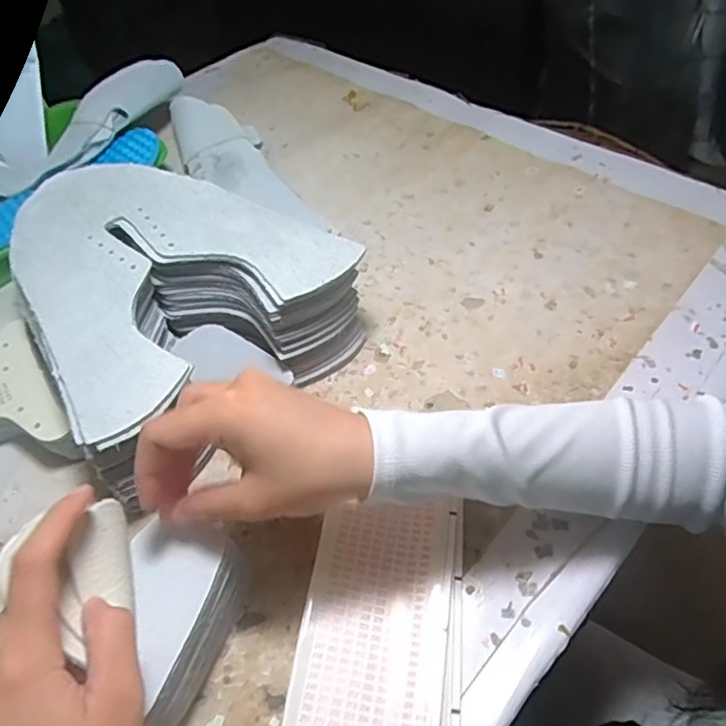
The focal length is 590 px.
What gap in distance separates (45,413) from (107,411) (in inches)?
3.83

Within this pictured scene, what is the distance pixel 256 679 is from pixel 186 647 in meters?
0.054

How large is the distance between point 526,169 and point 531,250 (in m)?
0.128

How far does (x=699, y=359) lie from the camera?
42.8 cm

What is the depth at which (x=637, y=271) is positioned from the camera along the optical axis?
1.590 feet

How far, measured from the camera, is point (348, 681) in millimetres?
308

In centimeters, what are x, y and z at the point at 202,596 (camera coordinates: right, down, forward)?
(-8.2, 12.0, 30.3)

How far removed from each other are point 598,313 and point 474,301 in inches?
3.79

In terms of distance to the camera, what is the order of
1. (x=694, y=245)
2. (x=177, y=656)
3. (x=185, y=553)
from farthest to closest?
(x=694, y=245)
(x=185, y=553)
(x=177, y=656)

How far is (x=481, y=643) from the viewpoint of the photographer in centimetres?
32.6

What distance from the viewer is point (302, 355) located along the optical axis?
0.430 meters

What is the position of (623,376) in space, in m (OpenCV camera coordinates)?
(0.188, 0.009, 0.424)

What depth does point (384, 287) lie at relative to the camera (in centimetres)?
50.3

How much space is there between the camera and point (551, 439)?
0.986ft

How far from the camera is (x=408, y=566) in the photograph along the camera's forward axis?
34.7cm

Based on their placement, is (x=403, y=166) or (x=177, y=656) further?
(x=403, y=166)

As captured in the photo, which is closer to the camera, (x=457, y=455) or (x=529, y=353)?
(x=457, y=455)

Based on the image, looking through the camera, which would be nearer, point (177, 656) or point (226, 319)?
point (177, 656)

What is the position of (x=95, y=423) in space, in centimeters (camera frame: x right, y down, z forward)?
(-15.4, 3.5, 34.2)

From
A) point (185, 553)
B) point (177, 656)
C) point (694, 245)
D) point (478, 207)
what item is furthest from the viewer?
point (478, 207)

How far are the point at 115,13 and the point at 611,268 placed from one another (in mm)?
1758

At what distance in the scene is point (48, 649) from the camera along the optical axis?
0.764 ft

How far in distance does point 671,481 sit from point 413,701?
17.8 centimetres
